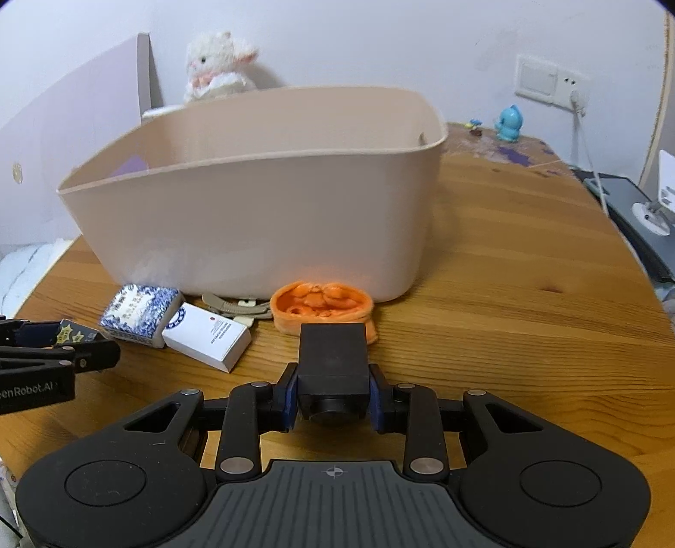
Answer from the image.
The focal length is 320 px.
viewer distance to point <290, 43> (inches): 21
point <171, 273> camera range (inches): 8
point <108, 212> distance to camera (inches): 7
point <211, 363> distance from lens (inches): 8
